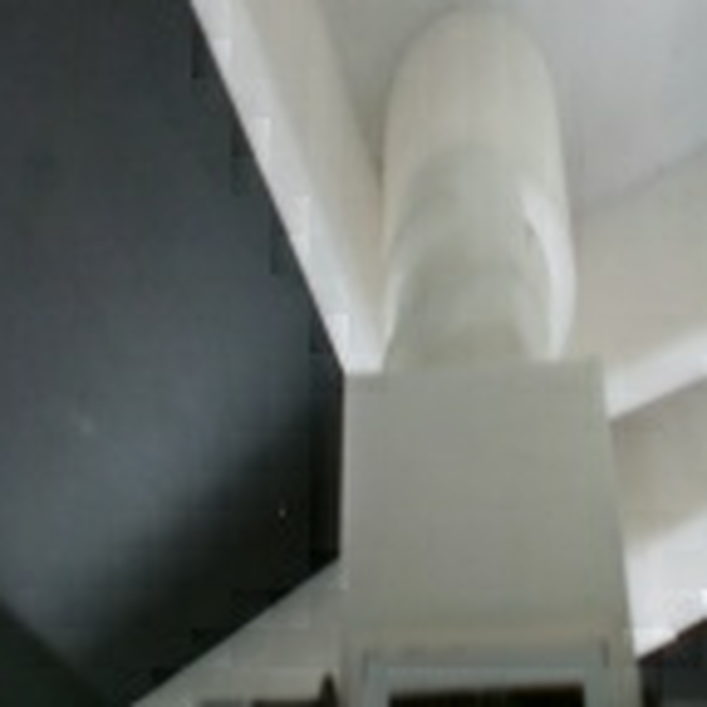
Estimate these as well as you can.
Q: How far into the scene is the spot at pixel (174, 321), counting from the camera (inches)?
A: 7.1 in
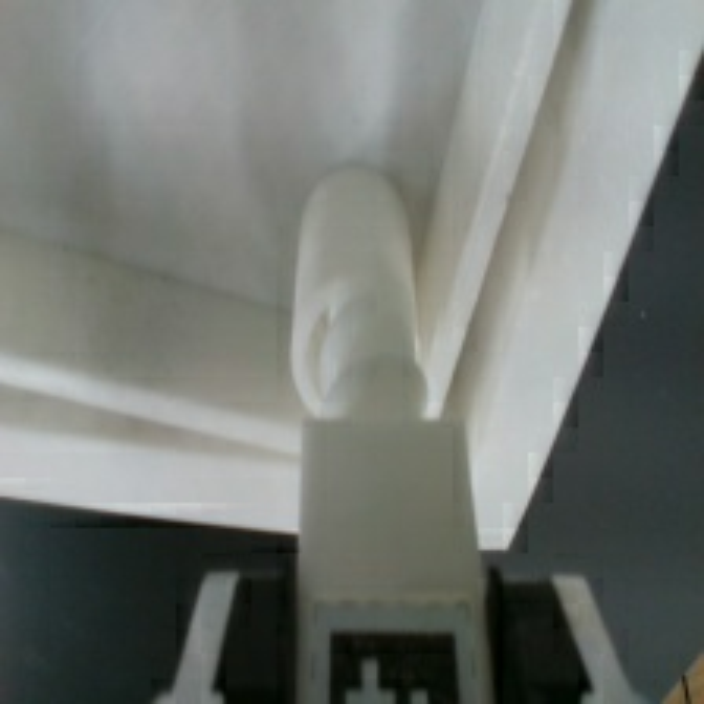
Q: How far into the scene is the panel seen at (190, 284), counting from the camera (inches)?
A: 6.0 in
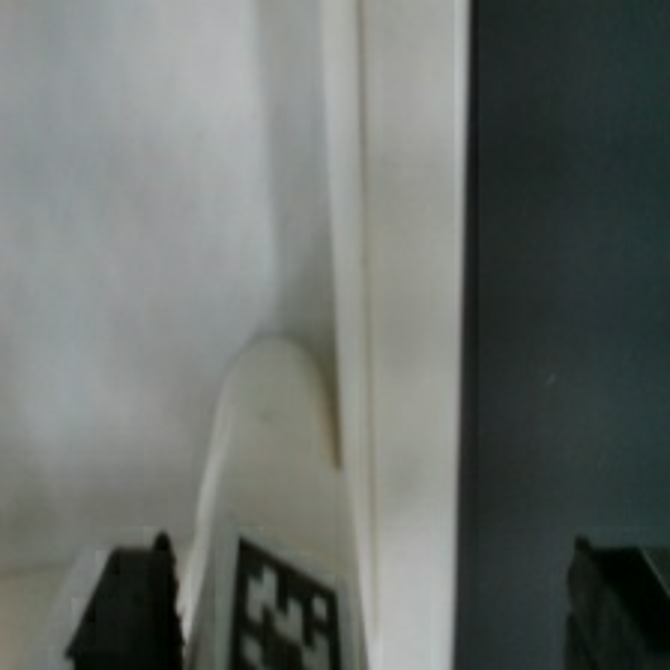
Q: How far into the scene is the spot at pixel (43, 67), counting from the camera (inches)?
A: 4.4 in
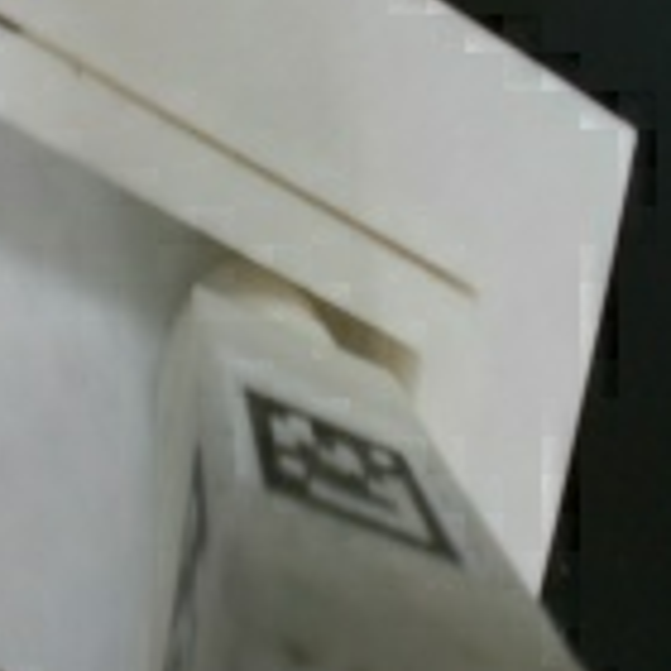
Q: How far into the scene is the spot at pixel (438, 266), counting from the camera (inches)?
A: 4.6 in
